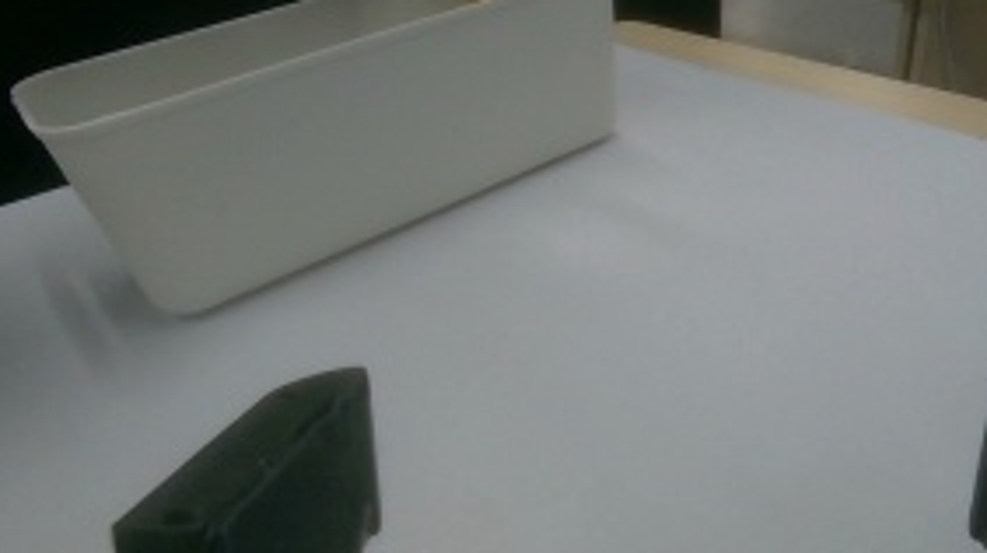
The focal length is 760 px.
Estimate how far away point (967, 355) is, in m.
0.28
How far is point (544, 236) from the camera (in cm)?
37.1
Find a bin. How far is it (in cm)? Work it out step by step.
Location: (355, 131)
Opposite edges: (87, 200), (613, 55)
Apparent size = sqrt((613 - 87)^2 + (200 - 55)^2) = 546 px
Physical size ≈ 25.9 cm
Distance from the camera = focal length * physical size / apparent size = 760 * 25.9 / 546 = 36.1 cm
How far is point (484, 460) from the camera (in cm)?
26.1
